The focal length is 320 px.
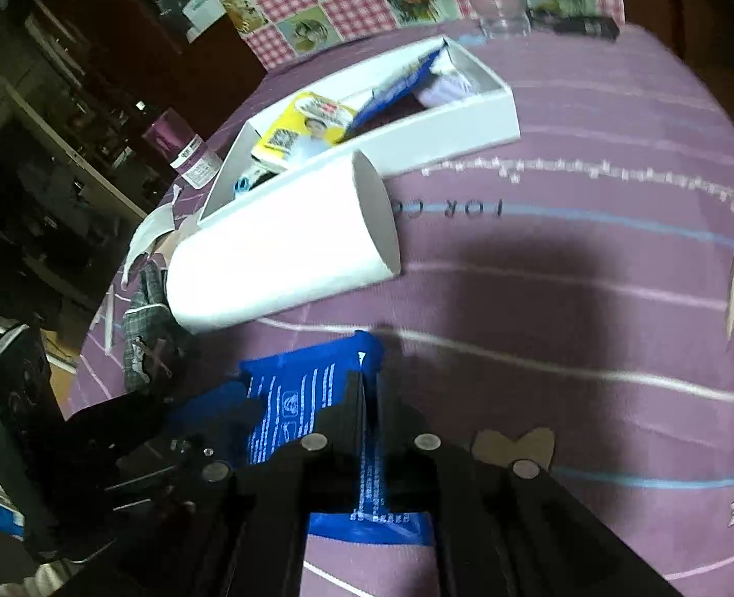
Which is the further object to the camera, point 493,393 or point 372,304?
point 372,304

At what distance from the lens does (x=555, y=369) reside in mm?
117

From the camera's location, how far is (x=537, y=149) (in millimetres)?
176

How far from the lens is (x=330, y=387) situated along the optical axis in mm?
141

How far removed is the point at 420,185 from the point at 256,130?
0.280 meters

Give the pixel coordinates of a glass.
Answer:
(501, 7)

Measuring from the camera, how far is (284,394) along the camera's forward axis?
15.3cm

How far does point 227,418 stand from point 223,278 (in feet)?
0.242

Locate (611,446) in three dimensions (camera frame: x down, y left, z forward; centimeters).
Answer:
(6.0, -10.0, 9.0)

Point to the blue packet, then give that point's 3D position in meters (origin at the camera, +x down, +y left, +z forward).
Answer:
[286,409], at (0.055, 0.040, 0.148)

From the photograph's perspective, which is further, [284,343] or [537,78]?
[537,78]

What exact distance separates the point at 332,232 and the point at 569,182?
0.476 ft

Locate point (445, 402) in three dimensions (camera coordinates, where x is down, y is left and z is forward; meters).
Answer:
(0.046, -0.035, 0.132)

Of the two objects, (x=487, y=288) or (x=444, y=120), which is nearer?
(x=487, y=288)

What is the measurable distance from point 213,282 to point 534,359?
0.545 ft

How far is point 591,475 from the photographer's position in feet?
0.292

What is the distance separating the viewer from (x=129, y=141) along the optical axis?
114.8 cm

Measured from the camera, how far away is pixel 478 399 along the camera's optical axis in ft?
0.416

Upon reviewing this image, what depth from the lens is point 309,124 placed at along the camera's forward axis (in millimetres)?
232
